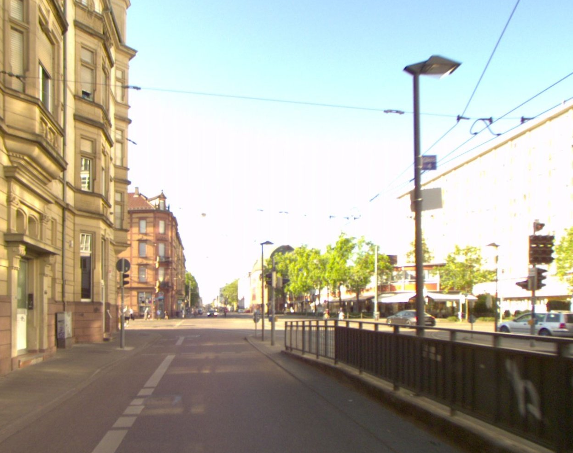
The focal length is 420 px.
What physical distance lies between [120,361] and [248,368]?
420 centimetres

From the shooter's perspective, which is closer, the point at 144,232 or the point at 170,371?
the point at 170,371

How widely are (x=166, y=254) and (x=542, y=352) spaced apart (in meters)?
53.5

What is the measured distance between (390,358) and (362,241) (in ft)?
209

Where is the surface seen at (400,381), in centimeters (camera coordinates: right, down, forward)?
(151, 210, 577)

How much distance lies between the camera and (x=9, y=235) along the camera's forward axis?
28.9 ft

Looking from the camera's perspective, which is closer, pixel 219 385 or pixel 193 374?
pixel 219 385

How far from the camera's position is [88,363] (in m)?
11.0

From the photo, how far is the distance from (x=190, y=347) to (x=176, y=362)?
4.99 metres

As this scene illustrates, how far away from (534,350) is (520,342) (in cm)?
698

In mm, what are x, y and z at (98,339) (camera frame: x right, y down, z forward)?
(-7999, 4680, 16282)

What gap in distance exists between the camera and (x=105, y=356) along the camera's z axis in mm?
13027

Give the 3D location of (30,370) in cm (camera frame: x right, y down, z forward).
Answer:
(-638, 347, 909)

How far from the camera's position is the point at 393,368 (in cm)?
603

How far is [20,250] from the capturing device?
886 cm

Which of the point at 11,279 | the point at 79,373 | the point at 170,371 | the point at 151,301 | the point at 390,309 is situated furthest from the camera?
the point at 390,309

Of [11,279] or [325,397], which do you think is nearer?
[325,397]

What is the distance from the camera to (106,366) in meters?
10.6

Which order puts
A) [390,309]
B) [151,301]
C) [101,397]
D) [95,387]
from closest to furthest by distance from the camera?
[101,397], [95,387], [151,301], [390,309]

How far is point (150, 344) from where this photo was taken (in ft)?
59.4

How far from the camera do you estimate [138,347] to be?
53.8 ft

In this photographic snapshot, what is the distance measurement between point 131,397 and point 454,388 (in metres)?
5.55

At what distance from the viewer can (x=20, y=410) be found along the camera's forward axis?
5.97 m
